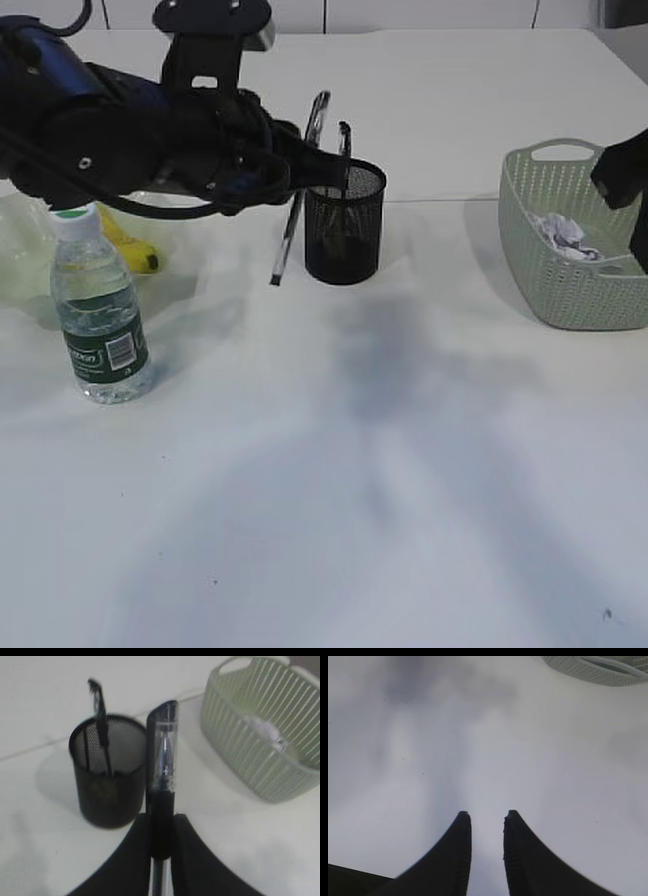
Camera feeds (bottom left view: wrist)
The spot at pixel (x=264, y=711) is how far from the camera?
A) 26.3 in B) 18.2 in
B
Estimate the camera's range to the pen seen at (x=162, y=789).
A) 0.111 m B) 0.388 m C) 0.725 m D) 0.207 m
A
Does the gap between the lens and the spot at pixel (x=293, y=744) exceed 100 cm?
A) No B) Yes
A
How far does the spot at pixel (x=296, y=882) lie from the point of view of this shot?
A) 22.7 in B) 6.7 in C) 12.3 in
C
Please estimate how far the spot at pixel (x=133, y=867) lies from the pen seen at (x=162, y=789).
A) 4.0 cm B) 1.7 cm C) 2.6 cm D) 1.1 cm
A
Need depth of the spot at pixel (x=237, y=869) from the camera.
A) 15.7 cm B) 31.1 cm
B
